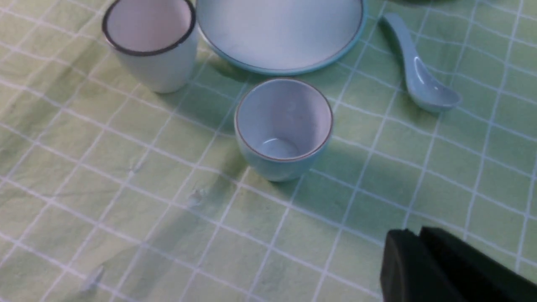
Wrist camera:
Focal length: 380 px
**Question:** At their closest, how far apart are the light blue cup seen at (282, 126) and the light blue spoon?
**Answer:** roughly 4 inches

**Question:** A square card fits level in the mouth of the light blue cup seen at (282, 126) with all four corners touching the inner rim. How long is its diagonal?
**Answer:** roughly 3 inches

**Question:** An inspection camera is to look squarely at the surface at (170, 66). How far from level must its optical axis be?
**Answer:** roughly 10 degrees

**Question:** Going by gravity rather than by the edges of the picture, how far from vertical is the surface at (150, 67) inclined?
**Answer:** roughly 8 degrees

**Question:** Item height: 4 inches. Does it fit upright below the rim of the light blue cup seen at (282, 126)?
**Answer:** no

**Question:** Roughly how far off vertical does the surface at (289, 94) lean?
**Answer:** roughly 8 degrees

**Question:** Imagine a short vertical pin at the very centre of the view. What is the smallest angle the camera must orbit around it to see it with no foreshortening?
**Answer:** roughly 64 degrees

